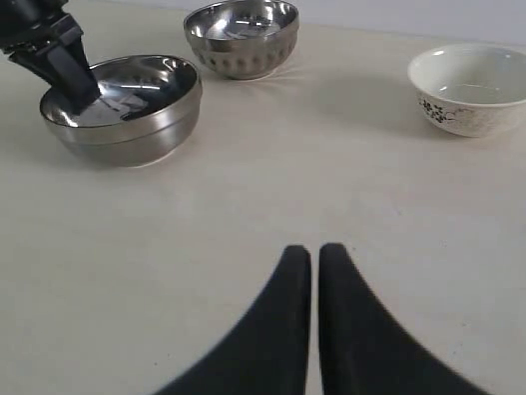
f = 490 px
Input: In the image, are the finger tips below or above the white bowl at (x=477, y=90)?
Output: below
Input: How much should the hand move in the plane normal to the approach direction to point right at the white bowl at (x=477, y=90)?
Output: right: 6.8 in and down: 2.0 in
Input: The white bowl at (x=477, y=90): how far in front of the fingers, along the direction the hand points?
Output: 15.7 in
